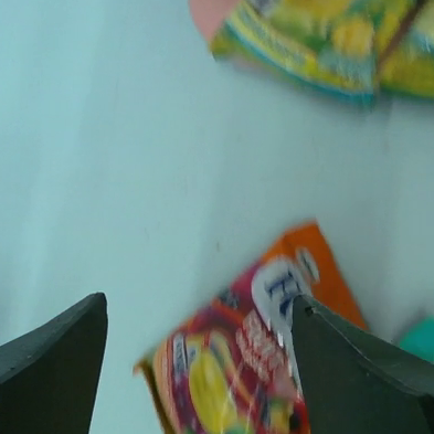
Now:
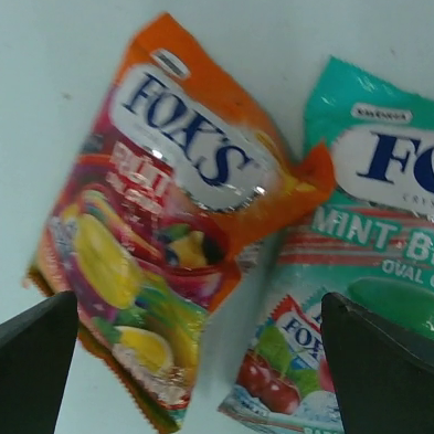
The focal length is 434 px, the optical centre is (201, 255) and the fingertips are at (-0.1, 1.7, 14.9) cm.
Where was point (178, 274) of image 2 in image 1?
[265, 431]
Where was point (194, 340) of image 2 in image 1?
out of view
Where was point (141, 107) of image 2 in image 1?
[277, 296]
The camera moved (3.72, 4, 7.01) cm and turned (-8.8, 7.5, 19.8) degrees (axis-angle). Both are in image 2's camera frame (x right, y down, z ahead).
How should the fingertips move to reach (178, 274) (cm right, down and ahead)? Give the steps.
Same point in image 1: (265, 431)
Lens distortion: small
Without the rotation = (265, 431) rotated by (8.8, -7.5, -19.8) degrees = (248, 336)
Disparity in x = 248 - 178 = 70 px
Pixels from centre = 248 - 201 = 47 px
Depth = (focal length * move right - pixels from centre * move ahead) / disparity = (434 * 3.72 - 47 * 7.01) / 70 = (1614.48 - 329.47) / 70 = 1285.01 / 70 = 18.4 cm
Right of the camera = (x - centre x) * depth / focal length = (178 - 201) * 18.4 / 434 = -1.0 cm
Down from the camera = (y - centre y) * depth / focal length = (274 - 255) * 18.4 / 434 = 0.8 cm
From the fingertips = (right, down, depth) - fingertips = (-1.0, 0.8, 18.4) - (-0.1, 1.7, 14.9) = (-0.9, -0.9, 3.5) cm
Is that point where the fingertips would close? no
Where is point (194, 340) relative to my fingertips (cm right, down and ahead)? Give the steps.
Same point in image 1: out of view, so can't triangulate
Depth ≈ 18.5 cm
Right of the camera = (x - centre x) * depth / focal length = (194 - 201) * 18.5 / 434 = -0.3 cm
Down from the camera = (y - centre y) * depth / focal length = (340 - 255) * 18.5 / 434 = 3.6 cm
From the fingertips = (right, down, depth) - fingertips = (-0.3, 3.6, 18.5) - (-0.1, 1.7, 14.9) = (-0.2, 1.9, 3.6) cm
Is that point where the fingertips would close? no
